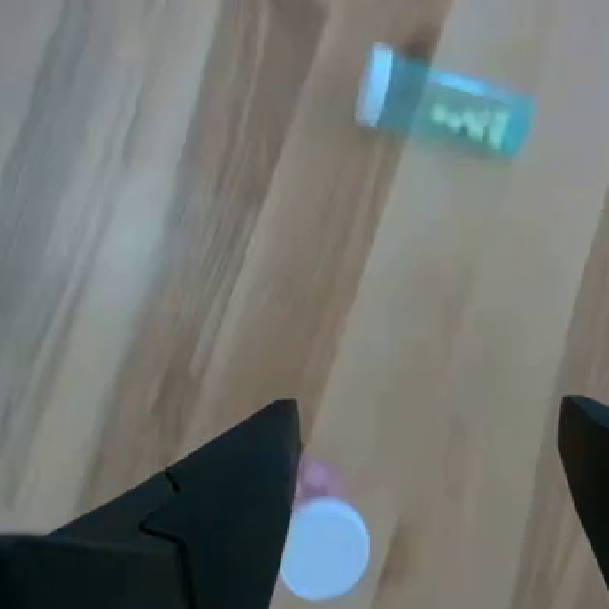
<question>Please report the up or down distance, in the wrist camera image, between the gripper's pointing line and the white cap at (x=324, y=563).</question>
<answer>down 6.1 centimetres</answer>
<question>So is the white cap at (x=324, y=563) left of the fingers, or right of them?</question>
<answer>left</answer>
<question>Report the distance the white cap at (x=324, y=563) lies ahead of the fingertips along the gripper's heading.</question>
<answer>2.9 centimetres</answer>
